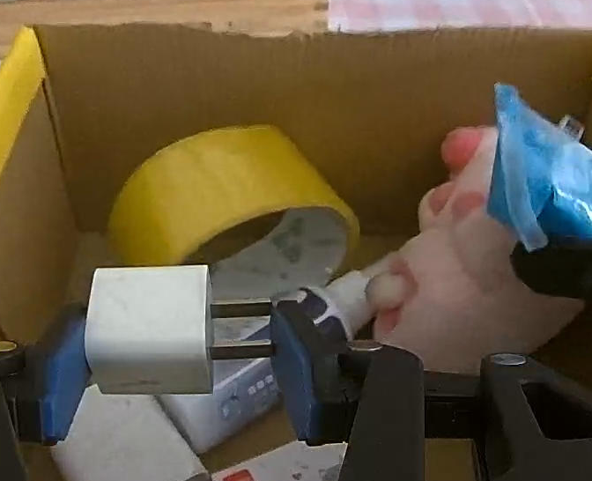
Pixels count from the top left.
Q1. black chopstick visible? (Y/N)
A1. N

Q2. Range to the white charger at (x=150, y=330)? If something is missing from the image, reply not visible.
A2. approximately 133 millimeters

